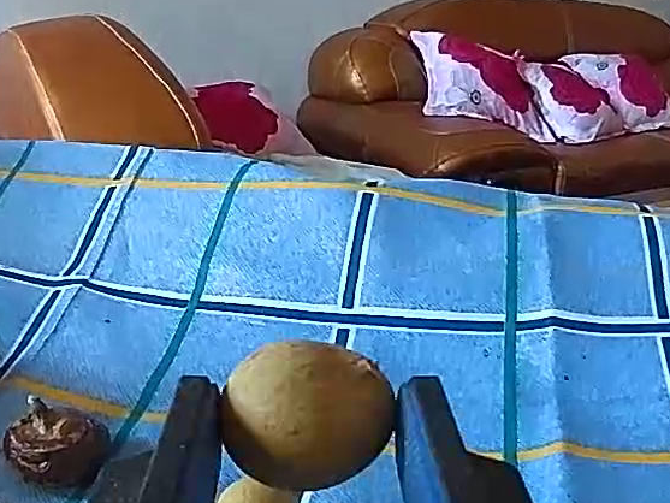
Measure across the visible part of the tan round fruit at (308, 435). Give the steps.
Actual size ≈ 2.5 cm
Edges: (308, 339), (308, 491)
Apparent size = 491 - 339 = 152 px
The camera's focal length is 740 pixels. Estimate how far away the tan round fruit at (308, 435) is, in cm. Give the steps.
Distance from the camera = focal length * actual size / apparent size = 740 * 2.5 / 152 = 12.2 cm
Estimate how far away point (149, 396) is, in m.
0.315
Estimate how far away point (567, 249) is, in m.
0.358
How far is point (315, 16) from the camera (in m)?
2.793
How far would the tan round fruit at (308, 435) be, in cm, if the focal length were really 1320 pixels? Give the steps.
Distance from the camera = focal length * actual size / apparent size = 1320 * 2.5 / 152 = 21.7 cm
